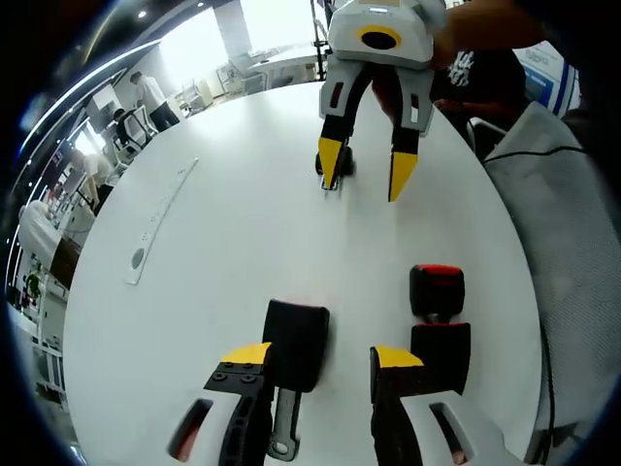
**Measure how far the spot at pixel x=234, y=185 and the spot at pixel x=296, y=397 are from each other. Answer in millimeters. No need to be exact.**
286

**Measure how far the spot at pixel x=219, y=139 and the spot at pixel x=383, y=273 are from each other. Answer in millimeters. No need to be exact.**
443

**Measure how far the spot at pixel x=162, y=263 and the spot at pixel x=270, y=271 are from each other. Answer in millimeters. No need to be exact.**
176

**which is deeper the spot at pixel x=219, y=139 or the spot at pixel x=296, y=397**
spot at pixel x=219, y=139

